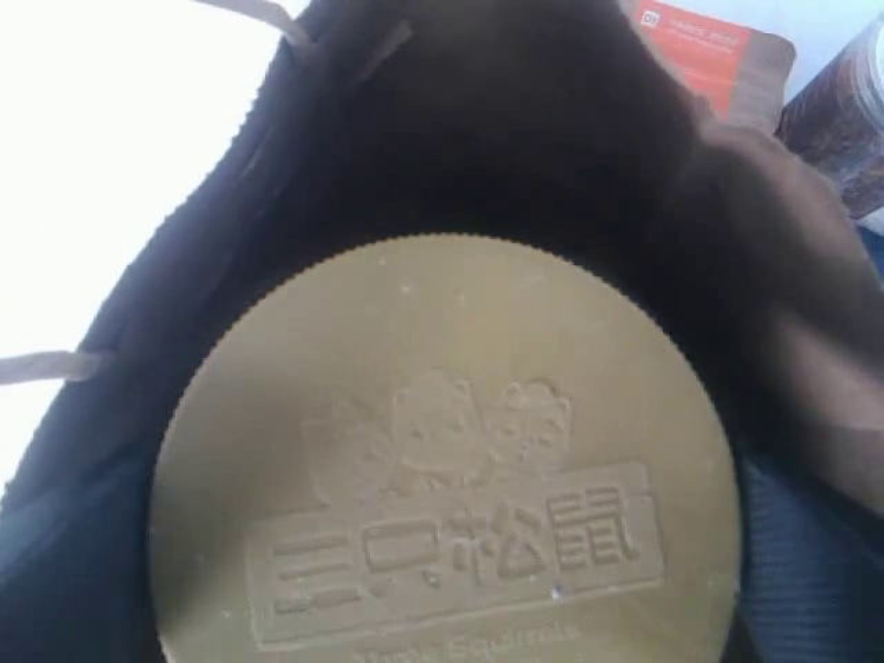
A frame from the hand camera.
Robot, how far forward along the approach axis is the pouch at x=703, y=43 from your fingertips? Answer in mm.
326 mm
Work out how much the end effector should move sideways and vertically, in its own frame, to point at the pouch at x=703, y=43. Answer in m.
right: 0.152 m; up: 0.072 m
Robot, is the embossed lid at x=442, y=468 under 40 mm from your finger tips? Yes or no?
yes
